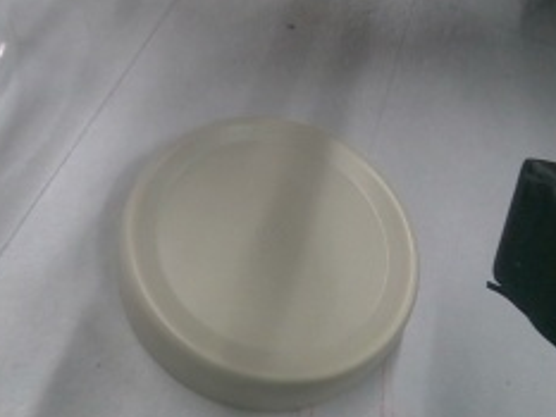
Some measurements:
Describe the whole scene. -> A round cream lid with a raised rim rests on a whitish surface marked by faint lines and soft shadows. Part of a dark object, possibly a gripper finger, pokes in from the right edge. The image is slightly blurry and dimly lit.
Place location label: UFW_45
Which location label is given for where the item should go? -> The item should go to UFW_45.
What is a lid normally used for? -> Closing a jar or container.
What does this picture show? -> A round, cream-colored lid lies on a pale surface, with a dark object partly visible at the right edge.
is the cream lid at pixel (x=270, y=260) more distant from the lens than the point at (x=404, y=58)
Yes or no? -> no
